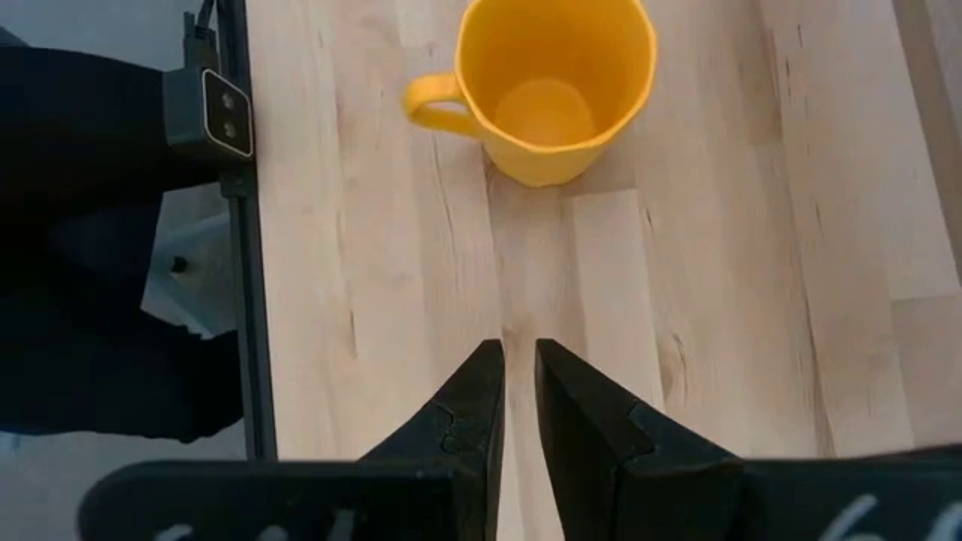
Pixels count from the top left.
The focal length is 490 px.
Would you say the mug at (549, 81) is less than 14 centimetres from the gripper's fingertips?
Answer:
No
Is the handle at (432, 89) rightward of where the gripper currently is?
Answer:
No
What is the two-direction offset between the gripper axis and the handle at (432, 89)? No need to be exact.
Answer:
Left: 0.03 metres, up: 0.06 metres
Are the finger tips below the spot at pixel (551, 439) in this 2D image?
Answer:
No
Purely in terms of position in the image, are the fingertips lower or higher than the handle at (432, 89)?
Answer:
Lower
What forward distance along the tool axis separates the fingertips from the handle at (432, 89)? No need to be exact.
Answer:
Approx. 0.15 metres
